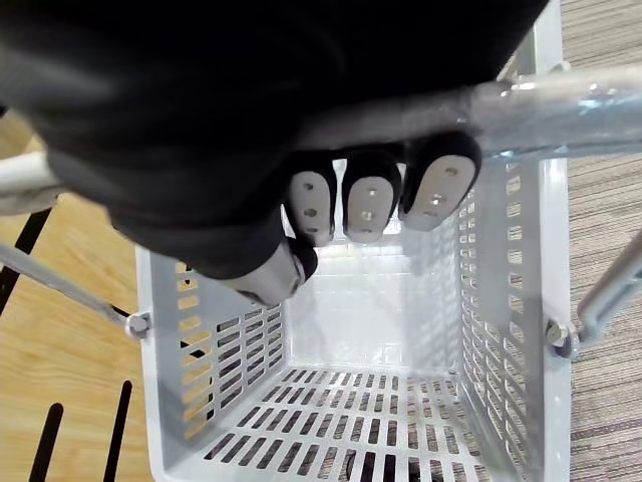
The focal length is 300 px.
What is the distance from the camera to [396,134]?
0.07m

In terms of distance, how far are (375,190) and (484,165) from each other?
3.0 centimetres

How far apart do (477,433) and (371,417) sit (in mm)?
86

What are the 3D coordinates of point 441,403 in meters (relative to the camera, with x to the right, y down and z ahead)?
(0.122, 0.144, 0.288)

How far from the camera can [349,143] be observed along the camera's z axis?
74 mm

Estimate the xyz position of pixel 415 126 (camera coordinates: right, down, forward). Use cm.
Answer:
(2.3, -2.9, 6.9)

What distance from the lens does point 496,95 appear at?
6.4 cm

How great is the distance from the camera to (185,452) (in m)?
0.23

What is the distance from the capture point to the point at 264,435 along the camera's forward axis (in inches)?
10.29

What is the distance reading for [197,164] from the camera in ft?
0.18

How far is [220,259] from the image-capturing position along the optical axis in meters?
0.08

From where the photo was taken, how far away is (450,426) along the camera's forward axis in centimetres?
25.4

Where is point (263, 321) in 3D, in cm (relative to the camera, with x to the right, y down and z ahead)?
(-5.7, 7.9, 34.5)

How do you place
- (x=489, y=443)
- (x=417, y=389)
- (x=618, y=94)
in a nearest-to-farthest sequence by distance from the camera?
(x=618, y=94)
(x=489, y=443)
(x=417, y=389)

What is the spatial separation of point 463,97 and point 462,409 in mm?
294

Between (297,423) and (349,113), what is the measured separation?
0.28 metres

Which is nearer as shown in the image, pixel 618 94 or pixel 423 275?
pixel 618 94

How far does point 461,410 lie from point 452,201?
264 mm

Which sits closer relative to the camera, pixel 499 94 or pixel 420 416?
pixel 499 94

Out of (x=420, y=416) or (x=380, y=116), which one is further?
(x=420, y=416)

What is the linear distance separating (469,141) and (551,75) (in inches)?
0.78

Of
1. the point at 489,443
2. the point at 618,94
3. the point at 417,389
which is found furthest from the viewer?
the point at 417,389

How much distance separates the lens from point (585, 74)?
0.203 feet
